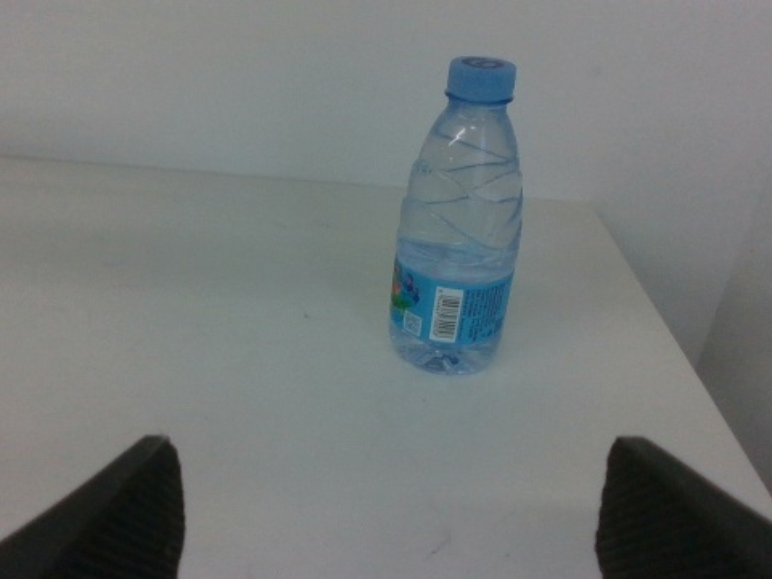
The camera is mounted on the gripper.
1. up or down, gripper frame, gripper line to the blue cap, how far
44 mm up.
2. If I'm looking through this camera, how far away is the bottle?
Approximately 376 mm.
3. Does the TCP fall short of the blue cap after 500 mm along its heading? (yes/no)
No.
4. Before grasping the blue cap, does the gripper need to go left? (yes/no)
No.
